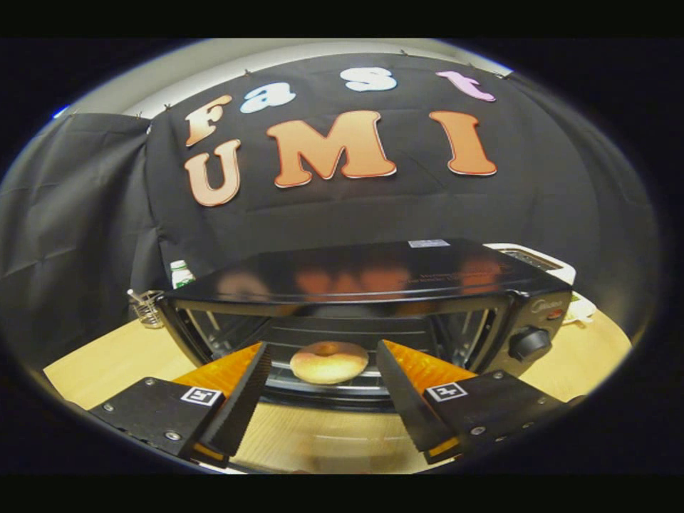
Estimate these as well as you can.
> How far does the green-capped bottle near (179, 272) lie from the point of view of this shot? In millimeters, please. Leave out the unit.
313
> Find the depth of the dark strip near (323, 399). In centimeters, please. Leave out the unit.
17.9
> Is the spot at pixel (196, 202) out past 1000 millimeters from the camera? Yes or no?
No.
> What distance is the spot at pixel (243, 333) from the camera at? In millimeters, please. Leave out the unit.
255
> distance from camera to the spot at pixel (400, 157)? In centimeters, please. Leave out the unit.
56.4
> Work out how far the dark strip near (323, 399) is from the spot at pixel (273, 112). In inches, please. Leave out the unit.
33.5
